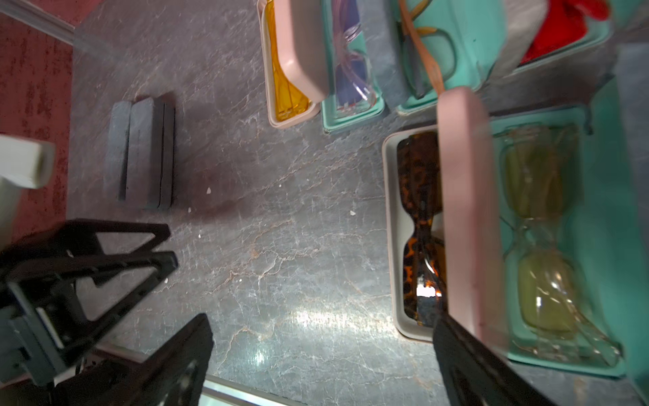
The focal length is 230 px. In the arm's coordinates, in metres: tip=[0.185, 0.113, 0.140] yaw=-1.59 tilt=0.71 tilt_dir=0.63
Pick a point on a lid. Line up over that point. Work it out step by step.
Lid: at (298, 14)
Where the gripper would land: (388, 269)
Offset right in the image ≈ -0.052 m
Offset up in the image ≈ 0.197 m
Image right, in the arm's axes = (cos(yaw), sin(yaw)) = (cos(-1.59), sin(-1.59)) = (-0.019, -1.000)
Image up, in the arm's axes = (-sin(yaw), cos(yaw)) = (1.000, -0.019)
Move = offset right × image right + offset up × image up = -0.052 × (-0.019, -1.000) + 0.197 × (1.000, -0.019) = (0.198, 0.048) m
New position = tip + move = (0.185, 0.113) + (0.198, 0.048) = (0.383, 0.161) m
Distance to move = √(0.198² + 0.048²) = 0.204 m
Already lined up (within 0.02 m)? 0.204 ≥ 0.02, so no
